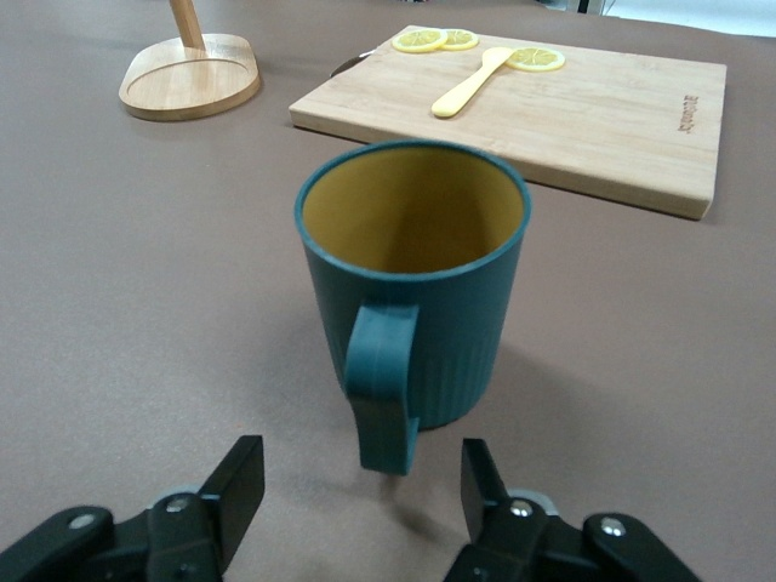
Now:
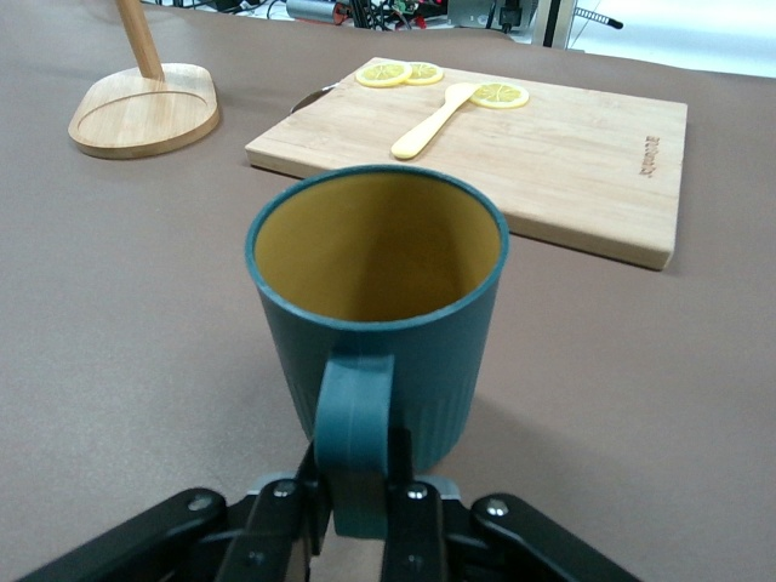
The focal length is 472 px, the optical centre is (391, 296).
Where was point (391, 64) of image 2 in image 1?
[426, 31]
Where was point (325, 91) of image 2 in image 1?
[362, 57]
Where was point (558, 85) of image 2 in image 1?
[594, 49]
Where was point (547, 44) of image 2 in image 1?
[582, 10]
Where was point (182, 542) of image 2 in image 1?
on the gripper
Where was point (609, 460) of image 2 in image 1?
[649, 384]
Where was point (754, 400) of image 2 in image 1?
out of view
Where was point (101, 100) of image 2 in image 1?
[146, 67]
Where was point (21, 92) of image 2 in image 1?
[70, 62]
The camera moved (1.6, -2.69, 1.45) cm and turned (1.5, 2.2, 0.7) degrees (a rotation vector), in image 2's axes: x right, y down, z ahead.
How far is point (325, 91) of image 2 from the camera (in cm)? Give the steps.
In image 1: (362, 57)
Lens distortion: small
With the camera's turn undone = (362, 57) rotated by (-1.5, -2.2, -0.7) degrees = (341, 72)
Disparity in y = 72 - 91 = -19 px
Pixels from centre = 72 - 296 = -224 px
Depth = (focal length * move down - pixels from centre * move ahead) / disparity = (472 * (-2.69) - (-224) * 1.45) / (-19) = (-1269.68 - (-324.8)) / (-19) = -944.88 / (-19) = 49.7 cm
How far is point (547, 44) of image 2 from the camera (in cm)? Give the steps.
In image 1: (582, 10)
Lens distortion: small
With the camera's turn undone = (582, 10) rotated by (-1.5, -2.2, -0.7) degrees = (555, 28)
Disparity in y = 28 - 44 = -16 px
Pixels from centre = 28 - 296 = -268 px
Depth = (focal length * move down - pixels from centre * move ahead) / disparity = (472 * (-2.69) - (-268) * 1.45) / (-16) = (-1269.68 - (-388.6)) / (-16) = -881.08 / (-16) = 55.1 cm
